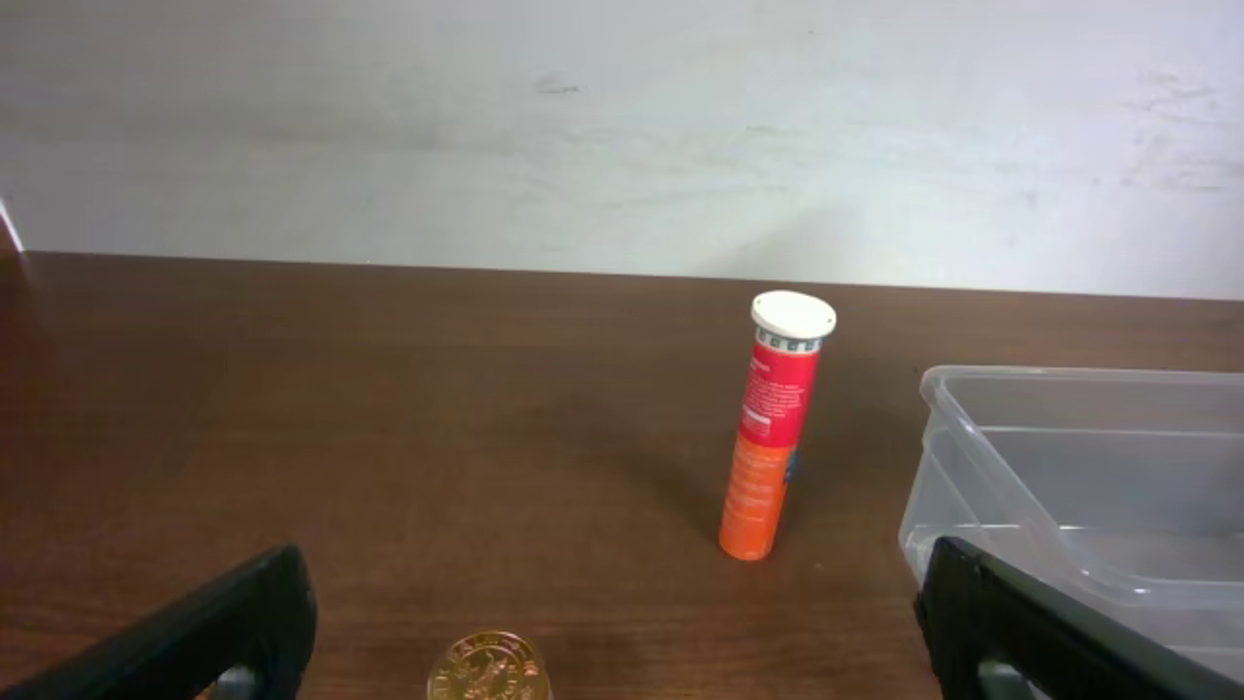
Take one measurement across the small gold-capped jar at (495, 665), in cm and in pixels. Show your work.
Actual size: about 3.6 cm
Edges: (434, 665), (543, 665)
Size in the image = 543 - 434 = 109 px
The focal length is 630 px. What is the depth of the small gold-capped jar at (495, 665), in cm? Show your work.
Depth = focal length * actual size / size in the image = 630 * 3.6 / 109 = 20.8 cm
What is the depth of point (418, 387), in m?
0.441
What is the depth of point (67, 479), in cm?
34.7
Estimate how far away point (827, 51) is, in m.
0.535
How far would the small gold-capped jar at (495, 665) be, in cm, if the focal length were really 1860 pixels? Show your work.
Depth = focal length * actual size / size in the image = 1860 * 3.6 / 109 = 61.4 cm
